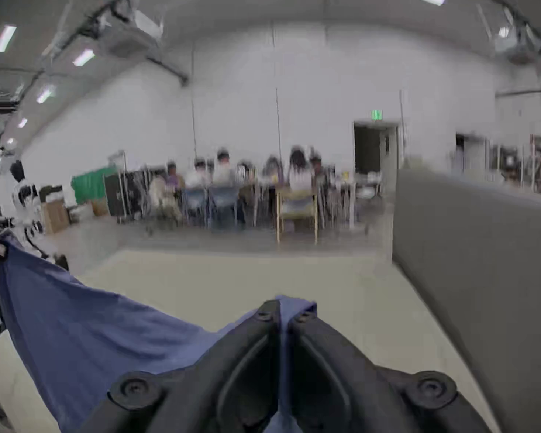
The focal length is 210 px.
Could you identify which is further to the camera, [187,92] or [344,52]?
[187,92]

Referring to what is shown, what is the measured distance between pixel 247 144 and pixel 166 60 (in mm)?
3324

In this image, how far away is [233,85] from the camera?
17.536 feet

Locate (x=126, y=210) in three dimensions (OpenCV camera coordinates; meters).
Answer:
(-3.657, -0.140, 4.570)

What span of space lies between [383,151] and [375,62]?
9.325ft

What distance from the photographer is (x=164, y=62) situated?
13.004ft

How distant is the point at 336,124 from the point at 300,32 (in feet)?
10.232

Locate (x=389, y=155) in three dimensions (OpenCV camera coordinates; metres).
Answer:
(3.691, -1.900, 5.699)

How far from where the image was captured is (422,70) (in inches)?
170.19

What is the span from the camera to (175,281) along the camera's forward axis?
40.75 inches

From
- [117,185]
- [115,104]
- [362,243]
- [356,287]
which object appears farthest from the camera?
[115,104]

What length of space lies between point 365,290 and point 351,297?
89 millimetres

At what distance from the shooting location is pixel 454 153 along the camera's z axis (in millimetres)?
3097

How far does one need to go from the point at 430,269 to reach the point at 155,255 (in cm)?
165.6

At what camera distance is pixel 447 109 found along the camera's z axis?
178.17 inches

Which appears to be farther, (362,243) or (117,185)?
(117,185)

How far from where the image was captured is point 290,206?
2834mm

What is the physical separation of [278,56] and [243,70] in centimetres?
111.4

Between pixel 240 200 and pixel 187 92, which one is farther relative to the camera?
pixel 187 92

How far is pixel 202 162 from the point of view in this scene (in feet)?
11.854

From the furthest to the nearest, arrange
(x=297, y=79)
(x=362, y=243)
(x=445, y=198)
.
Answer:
(x=297, y=79) > (x=362, y=243) > (x=445, y=198)

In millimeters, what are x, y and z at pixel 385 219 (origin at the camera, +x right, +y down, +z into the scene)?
(2158, 55, 3560)

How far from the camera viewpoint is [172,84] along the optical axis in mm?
5522
